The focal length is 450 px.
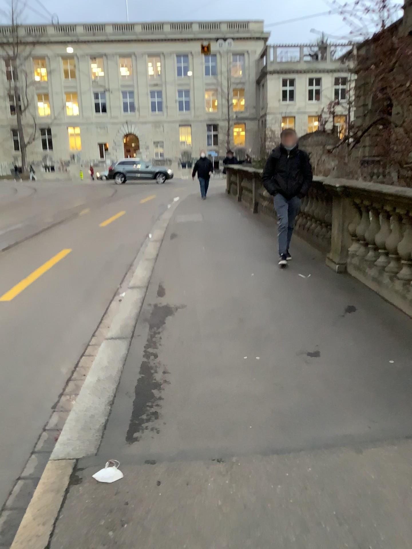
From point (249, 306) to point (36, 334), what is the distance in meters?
2.03

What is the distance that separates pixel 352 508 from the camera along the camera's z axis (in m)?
1.92

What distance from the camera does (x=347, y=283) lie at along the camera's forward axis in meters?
4.85

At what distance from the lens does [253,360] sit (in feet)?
10.8

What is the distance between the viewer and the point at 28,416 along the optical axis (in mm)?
2926

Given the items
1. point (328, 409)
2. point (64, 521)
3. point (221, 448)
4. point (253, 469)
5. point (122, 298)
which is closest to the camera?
point (64, 521)

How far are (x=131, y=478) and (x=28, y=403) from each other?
125cm

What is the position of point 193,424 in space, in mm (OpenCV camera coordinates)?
(-68, 886, 2574)

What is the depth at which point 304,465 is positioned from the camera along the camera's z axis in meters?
2.19

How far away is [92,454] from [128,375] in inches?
33.8

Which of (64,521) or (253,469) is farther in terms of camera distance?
(253,469)

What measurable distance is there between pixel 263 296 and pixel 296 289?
37 centimetres

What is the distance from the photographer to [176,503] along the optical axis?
1986 millimetres

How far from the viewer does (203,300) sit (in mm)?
4547

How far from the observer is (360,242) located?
4.90m

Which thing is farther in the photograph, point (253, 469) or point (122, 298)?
point (122, 298)

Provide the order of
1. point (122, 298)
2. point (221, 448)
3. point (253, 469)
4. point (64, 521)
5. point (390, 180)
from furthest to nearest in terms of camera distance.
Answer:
point (122, 298), point (390, 180), point (221, 448), point (253, 469), point (64, 521)

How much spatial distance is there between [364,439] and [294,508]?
0.61 metres

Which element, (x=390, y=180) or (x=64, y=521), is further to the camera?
(x=390, y=180)

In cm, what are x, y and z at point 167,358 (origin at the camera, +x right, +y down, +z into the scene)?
(-28, 67, 341)

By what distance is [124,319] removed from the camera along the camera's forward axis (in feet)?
14.1

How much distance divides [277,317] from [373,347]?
91 cm

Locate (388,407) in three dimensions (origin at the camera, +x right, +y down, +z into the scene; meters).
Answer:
(1.05, 0.80, 2.59)
